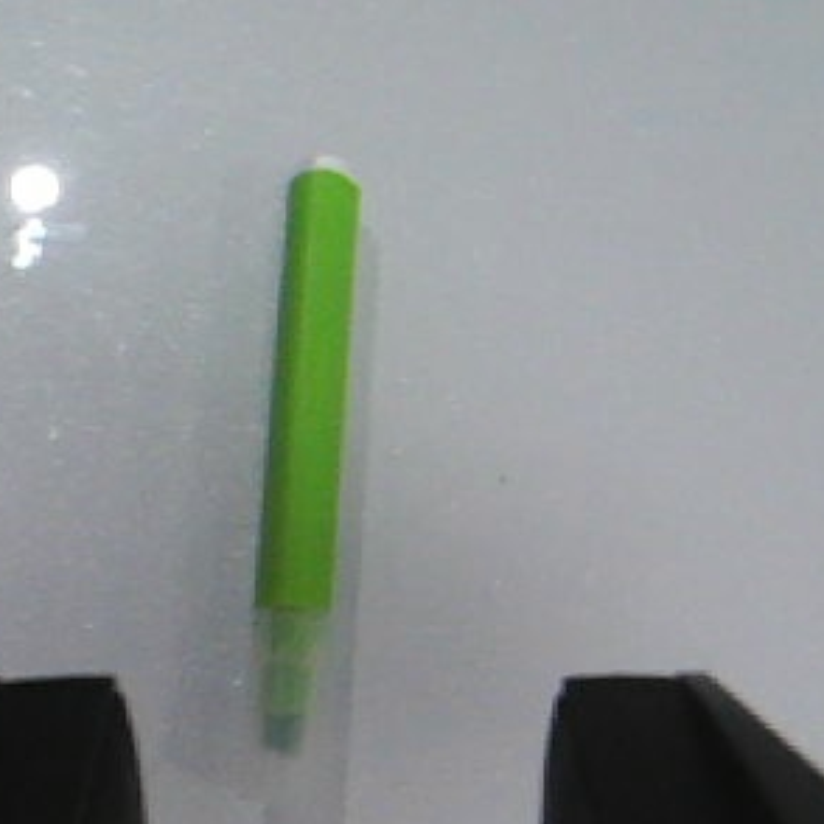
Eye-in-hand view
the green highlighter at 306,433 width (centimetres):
1.5
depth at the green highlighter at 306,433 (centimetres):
27.9
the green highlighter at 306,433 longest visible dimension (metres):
0.123
